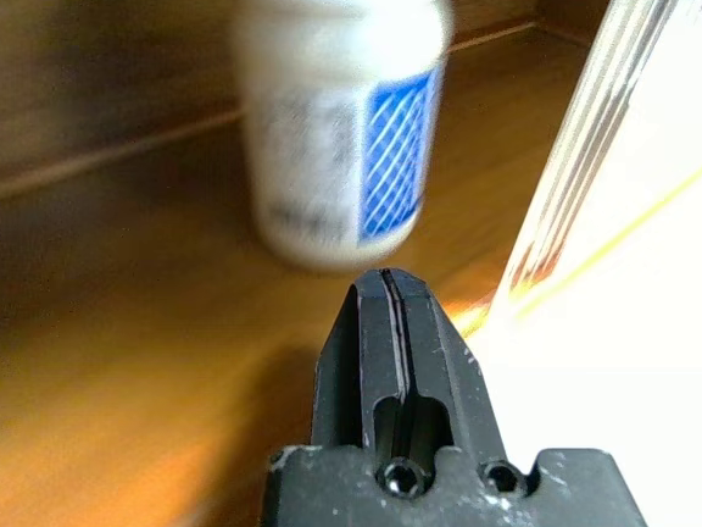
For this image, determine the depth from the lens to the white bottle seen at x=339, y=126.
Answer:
5.0 in.
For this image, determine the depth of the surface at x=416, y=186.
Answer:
6.2 in.
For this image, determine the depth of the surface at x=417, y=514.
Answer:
2.1 in.
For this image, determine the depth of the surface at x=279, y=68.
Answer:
4.7 in.
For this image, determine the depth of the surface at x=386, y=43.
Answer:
4.6 in.
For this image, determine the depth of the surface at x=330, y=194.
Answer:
5.5 in.
